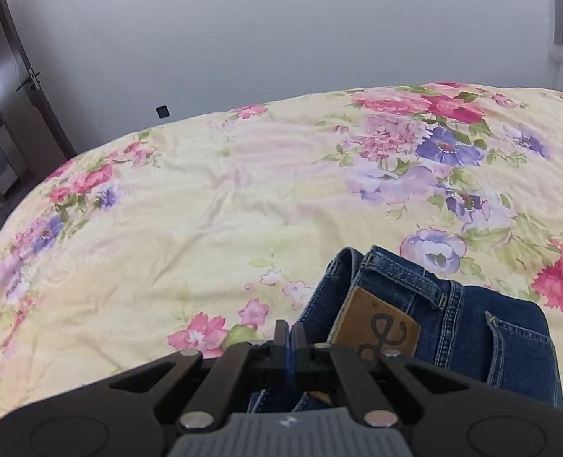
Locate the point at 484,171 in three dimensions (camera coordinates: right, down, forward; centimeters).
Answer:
(29.0, -8.8, 37.8)

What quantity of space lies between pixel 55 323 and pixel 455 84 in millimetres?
916

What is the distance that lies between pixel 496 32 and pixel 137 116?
2.23 metres

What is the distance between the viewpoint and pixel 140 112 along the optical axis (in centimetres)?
179.0

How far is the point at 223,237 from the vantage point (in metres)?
0.41

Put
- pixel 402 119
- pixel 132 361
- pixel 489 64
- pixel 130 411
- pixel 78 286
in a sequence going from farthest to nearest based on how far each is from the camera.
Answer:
pixel 489 64 → pixel 402 119 → pixel 78 286 → pixel 132 361 → pixel 130 411

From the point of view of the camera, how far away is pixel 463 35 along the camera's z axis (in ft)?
4.04

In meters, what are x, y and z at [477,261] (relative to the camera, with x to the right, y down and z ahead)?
(0.210, 0.032, 0.289)

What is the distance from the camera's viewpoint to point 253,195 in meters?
0.46

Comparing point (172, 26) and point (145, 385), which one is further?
point (172, 26)

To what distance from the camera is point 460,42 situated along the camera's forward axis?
1265mm

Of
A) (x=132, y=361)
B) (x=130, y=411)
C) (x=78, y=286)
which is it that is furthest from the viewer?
(x=78, y=286)

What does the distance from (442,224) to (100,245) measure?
0.51 meters

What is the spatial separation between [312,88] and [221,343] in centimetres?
159.6

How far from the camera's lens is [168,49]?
1.50m

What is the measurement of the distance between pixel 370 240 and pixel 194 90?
1.68m

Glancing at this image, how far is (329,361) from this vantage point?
0.292 feet

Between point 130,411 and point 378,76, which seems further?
point 378,76

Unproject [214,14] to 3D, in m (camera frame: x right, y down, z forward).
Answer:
(-0.359, -1.140, 1.347)

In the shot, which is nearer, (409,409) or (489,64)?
(409,409)

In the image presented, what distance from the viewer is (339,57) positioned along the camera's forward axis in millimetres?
1460

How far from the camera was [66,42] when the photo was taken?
1.41 metres

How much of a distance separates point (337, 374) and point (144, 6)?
1947 millimetres
